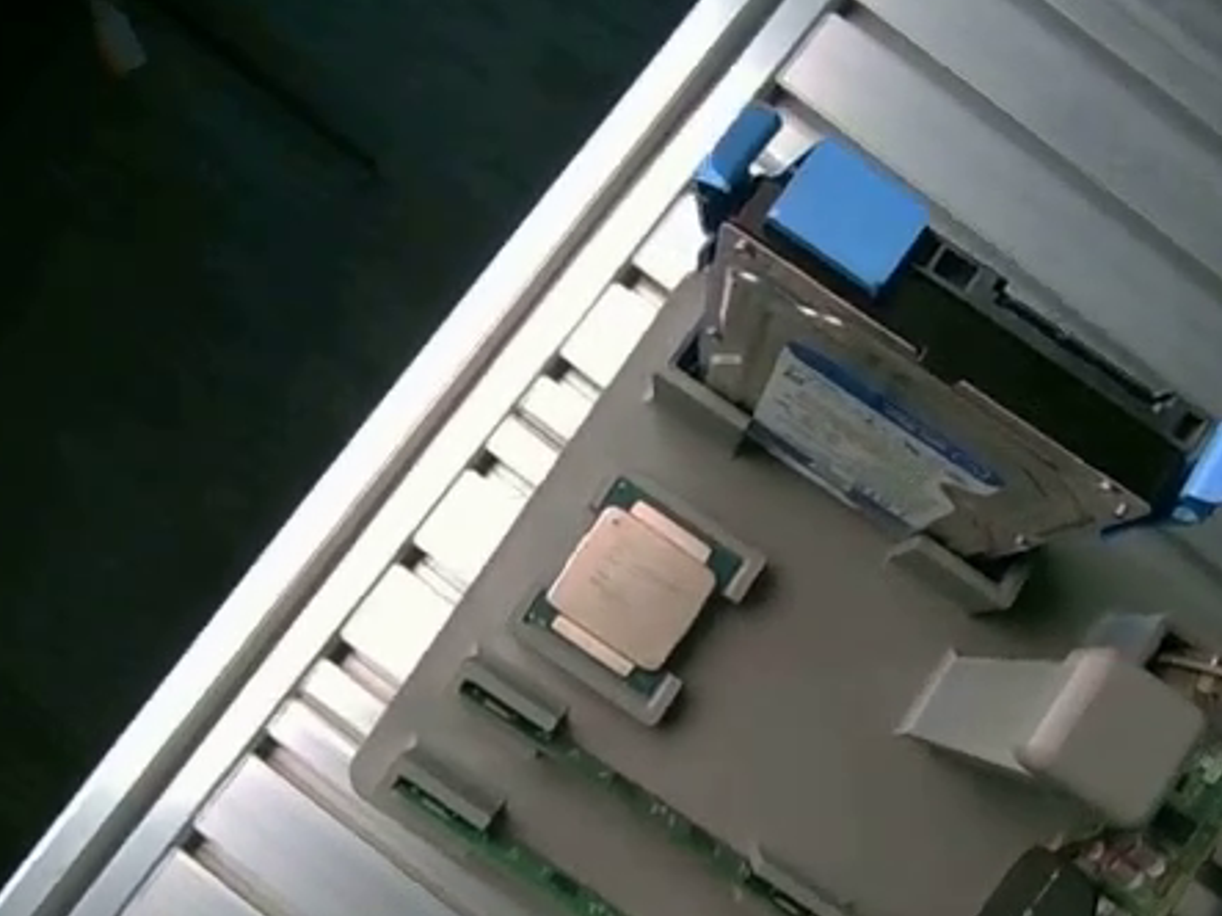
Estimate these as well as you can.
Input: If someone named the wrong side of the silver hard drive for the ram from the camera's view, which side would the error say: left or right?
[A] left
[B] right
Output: B
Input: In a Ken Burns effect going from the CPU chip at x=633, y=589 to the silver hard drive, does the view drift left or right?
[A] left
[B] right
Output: B
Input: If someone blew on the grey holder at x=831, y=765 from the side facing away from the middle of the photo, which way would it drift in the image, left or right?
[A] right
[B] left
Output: B
